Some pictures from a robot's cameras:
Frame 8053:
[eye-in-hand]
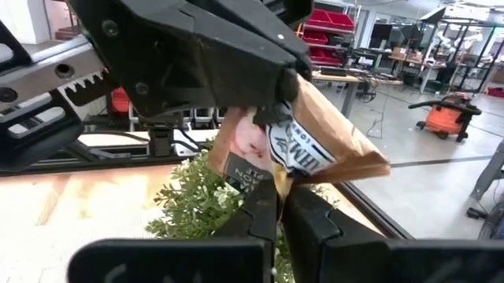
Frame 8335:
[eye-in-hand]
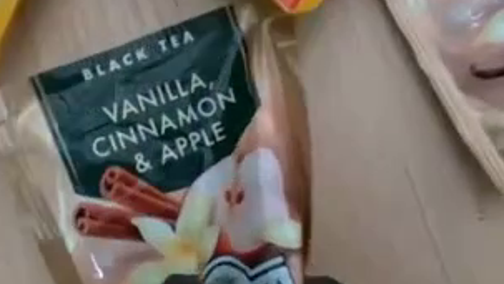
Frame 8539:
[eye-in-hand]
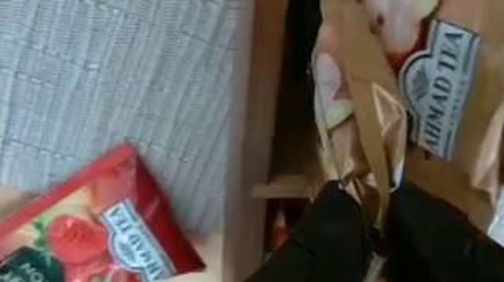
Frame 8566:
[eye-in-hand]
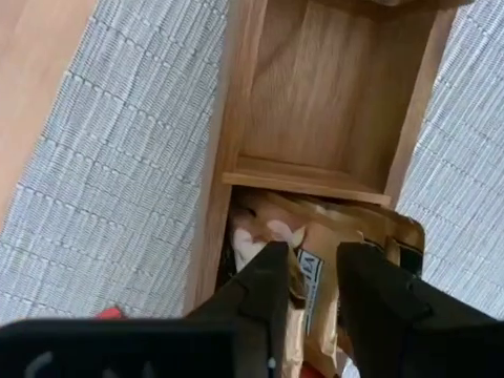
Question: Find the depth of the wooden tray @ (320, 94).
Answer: 6.2in

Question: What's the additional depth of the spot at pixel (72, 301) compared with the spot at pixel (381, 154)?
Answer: 1.3in

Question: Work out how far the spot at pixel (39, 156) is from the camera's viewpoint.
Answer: 6.0in

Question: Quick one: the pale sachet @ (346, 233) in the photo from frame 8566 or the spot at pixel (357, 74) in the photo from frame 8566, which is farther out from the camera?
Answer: The spot at pixel (357, 74) in the photo from frame 8566

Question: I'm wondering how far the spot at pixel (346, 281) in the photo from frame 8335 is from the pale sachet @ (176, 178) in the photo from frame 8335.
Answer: 1.5in

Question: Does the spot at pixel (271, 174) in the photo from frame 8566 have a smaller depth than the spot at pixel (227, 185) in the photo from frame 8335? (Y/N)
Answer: N

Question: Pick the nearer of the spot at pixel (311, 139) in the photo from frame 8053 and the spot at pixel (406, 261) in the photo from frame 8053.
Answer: The spot at pixel (406, 261) in the photo from frame 8053

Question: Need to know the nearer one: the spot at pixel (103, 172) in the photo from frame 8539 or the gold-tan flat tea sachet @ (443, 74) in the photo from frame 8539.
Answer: The gold-tan flat tea sachet @ (443, 74) in the photo from frame 8539

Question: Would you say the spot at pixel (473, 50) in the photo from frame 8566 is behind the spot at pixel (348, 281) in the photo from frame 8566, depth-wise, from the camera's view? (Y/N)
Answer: Y

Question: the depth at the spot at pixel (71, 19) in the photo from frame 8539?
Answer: 6.1in

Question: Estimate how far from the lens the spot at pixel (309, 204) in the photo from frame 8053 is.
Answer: 3.1in

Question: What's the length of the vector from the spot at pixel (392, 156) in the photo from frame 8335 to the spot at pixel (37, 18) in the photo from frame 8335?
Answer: 2.8in

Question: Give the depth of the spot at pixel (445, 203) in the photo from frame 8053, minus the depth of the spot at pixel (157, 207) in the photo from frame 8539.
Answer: 66.3in

